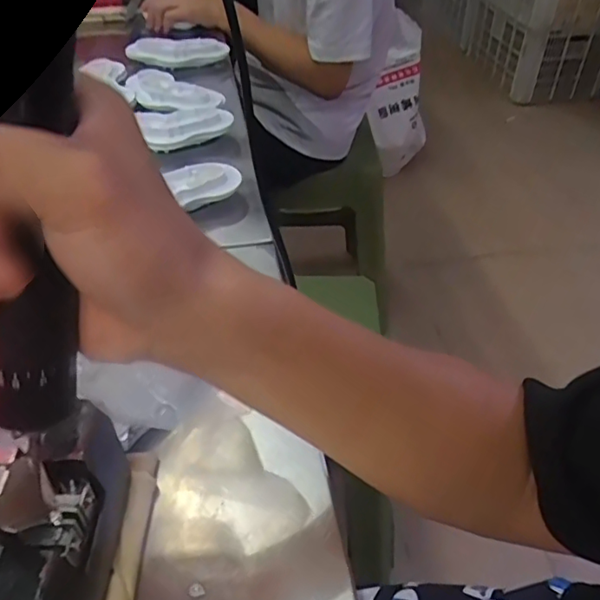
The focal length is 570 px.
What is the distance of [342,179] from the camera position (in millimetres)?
1248

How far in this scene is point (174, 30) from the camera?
1025 mm

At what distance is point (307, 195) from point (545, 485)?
102.3cm

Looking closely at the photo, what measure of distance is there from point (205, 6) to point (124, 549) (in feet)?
3.155

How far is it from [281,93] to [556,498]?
992mm

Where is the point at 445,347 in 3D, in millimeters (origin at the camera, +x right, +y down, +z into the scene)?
(490, 159, 1909)

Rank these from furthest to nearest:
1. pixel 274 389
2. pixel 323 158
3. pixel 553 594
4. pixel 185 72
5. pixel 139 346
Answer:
pixel 323 158, pixel 185 72, pixel 553 594, pixel 274 389, pixel 139 346

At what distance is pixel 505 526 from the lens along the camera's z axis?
32.9 centimetres

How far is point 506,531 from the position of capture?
13.09 inches

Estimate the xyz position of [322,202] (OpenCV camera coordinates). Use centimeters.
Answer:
(5.2, -21.9, 126.9)

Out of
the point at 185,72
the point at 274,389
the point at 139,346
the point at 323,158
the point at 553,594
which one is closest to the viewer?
the point at 139,346

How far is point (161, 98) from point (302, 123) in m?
0.439

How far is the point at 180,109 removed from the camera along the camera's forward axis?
71.8 cm

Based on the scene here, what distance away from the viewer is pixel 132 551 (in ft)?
1.042

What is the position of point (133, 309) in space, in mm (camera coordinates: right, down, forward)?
(-60, 4, 204)

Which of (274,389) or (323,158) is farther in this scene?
(323,158)

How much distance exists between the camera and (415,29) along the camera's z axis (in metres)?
2.203

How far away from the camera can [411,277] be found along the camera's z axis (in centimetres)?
178.3

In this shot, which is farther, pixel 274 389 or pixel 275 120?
pixel 275 120

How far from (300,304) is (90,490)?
0.474 ft

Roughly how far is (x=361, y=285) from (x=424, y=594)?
1.778ft

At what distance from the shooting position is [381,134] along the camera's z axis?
224.7 cm

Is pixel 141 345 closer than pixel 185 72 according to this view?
Yes
